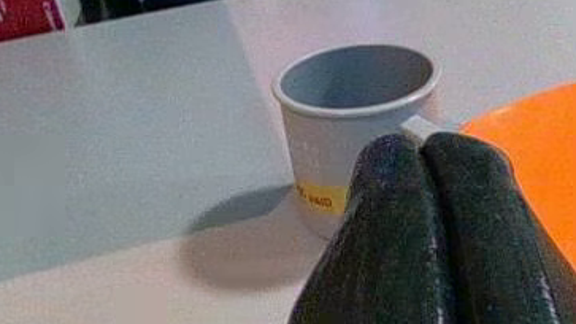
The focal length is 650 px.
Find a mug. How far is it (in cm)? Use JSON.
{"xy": [346, 132], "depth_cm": 28.2}
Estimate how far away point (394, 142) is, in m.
0.09
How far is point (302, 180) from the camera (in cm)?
31.2
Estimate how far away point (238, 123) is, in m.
0.44
